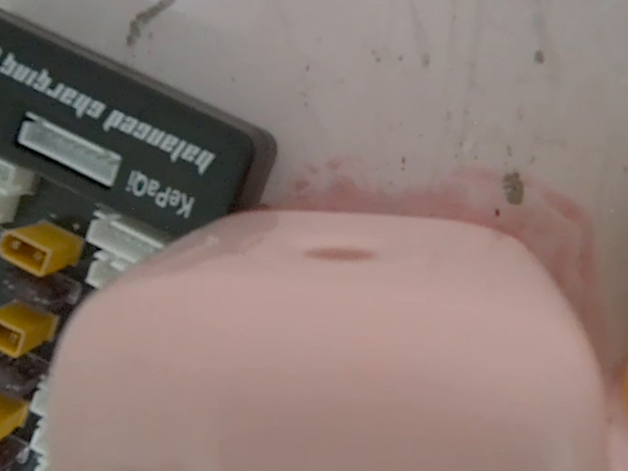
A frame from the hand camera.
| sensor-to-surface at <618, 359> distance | 12.4 cm. |
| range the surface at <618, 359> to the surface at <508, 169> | 4.2 cm. |
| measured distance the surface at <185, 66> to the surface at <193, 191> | 3.1 cm. |
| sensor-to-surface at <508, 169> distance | 12.3 cm. |
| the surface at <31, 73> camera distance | 11.9 cm. |
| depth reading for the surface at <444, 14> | 12.1 cm. |
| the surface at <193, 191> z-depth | 11.7 cm. |
